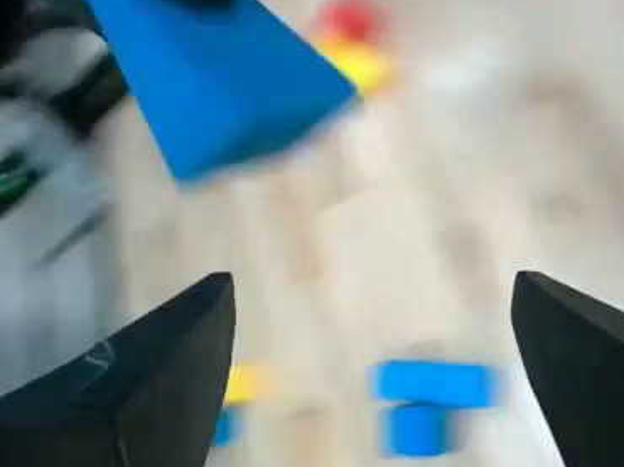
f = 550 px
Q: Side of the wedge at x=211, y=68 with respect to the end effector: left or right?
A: Left
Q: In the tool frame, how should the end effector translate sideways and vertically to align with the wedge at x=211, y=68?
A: 3.4 centimetres left, 4.4 centimetres up
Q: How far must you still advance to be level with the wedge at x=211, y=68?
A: 0.8 centimetres
